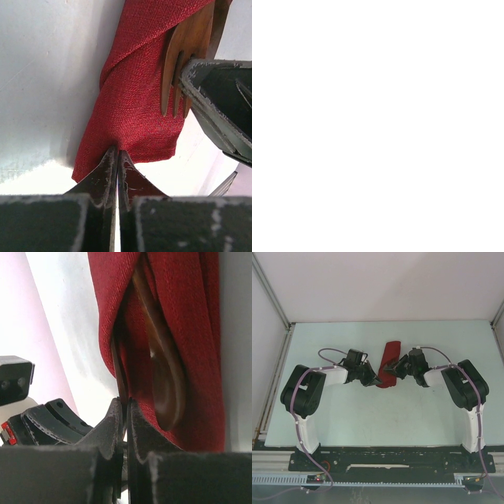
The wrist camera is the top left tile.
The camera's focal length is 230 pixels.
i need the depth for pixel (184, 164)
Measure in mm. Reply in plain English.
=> 313 mm or so.
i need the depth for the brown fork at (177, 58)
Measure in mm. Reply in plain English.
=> 132 mm or so.
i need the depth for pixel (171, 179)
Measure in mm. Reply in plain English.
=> 301 mm or so.
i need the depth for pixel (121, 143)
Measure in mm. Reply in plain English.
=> 141 mm or so.
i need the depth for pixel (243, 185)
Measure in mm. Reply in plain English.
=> 754 mm or so.
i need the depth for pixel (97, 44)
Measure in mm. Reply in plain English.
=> 114 mm or so.
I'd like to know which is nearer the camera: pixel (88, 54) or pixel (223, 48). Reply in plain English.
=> It's pixel (88, 54).
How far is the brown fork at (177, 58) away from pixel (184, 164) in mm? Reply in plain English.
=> ~209 mm
